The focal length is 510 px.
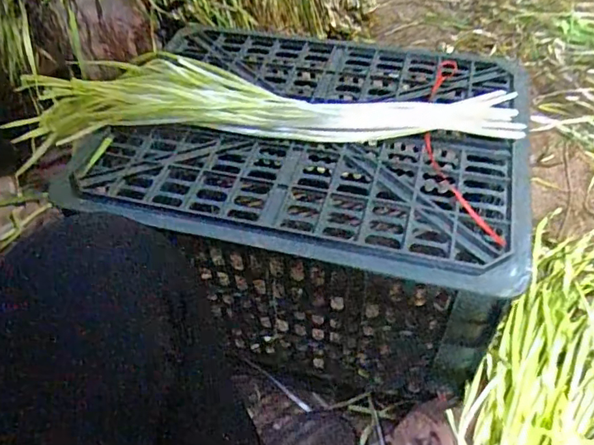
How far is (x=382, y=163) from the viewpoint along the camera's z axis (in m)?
0.557

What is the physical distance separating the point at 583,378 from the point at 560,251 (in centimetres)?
22.9

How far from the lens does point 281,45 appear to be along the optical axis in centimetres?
72.5

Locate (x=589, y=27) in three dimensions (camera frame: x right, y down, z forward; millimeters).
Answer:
(728, -486, 1281)

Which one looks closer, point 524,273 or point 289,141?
point 524,273

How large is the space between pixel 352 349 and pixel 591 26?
1.139 meters

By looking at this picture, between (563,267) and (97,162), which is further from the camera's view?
(563,267)

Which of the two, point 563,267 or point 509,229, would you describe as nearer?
point 509,229

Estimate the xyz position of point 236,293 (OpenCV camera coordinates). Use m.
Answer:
(-0.071, 0.083, 0.601)

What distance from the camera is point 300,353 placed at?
25.62 inches

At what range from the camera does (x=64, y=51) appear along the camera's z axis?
84.5 cm

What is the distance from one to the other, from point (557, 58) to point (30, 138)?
1.123m

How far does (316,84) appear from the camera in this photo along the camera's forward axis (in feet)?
2.193

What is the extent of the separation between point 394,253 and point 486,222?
100mm

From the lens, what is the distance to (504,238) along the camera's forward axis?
1.590 ft

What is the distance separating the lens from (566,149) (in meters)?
1.007

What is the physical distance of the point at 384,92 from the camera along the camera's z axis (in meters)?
0.666

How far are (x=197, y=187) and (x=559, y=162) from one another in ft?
2.481

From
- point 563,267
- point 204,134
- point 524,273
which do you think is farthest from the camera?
point 563,267

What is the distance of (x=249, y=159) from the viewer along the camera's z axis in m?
0.572

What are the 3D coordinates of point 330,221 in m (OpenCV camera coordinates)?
(0.033, -0.001, 0.507)

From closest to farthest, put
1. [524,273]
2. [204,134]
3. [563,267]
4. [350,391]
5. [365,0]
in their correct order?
[524,273] → [204,134] → [350,391] → [563,267] → [365,0]

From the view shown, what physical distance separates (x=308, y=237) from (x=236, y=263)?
3.67 inches
